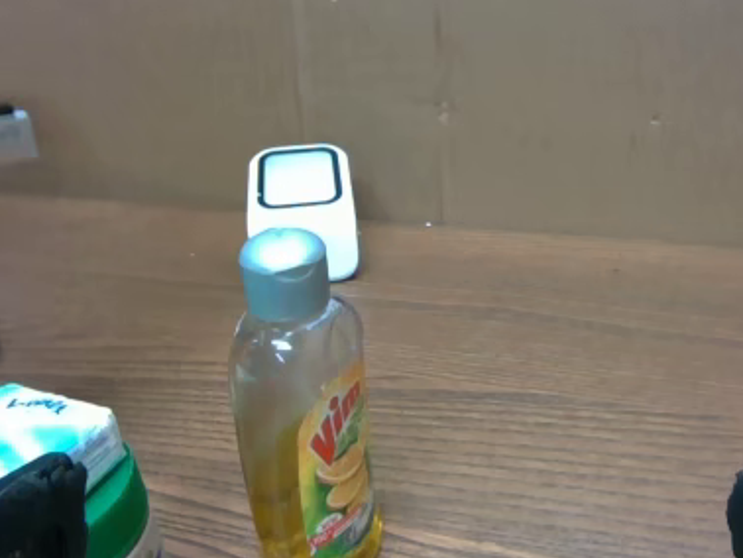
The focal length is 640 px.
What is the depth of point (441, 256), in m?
0.592
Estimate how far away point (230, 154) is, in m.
0.691
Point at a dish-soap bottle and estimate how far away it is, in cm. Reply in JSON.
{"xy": [299, 388], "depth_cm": 23.4}
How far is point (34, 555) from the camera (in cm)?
8.2
